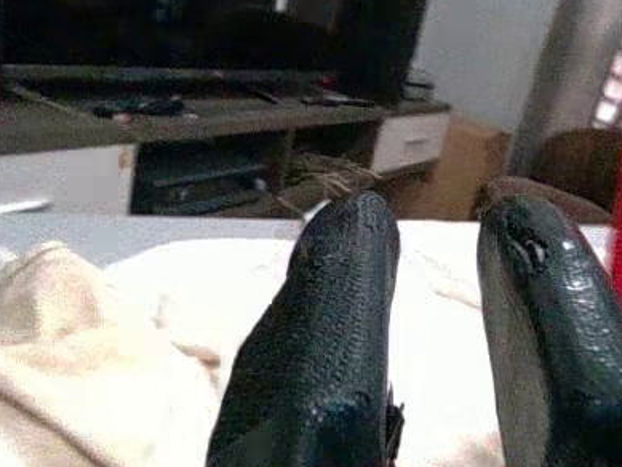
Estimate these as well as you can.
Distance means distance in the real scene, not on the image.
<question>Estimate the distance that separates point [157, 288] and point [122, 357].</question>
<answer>Estimated: 18.0 cm.</answer>
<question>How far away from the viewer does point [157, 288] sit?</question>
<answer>Around 55.0 cm.</answer>
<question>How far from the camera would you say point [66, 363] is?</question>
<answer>It's 35.9 cm away.</answer>
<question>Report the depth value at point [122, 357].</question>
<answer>I'd estimate 37.2 cm.</answer>
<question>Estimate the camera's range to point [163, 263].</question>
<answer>That's 60.5 cm.</answer>
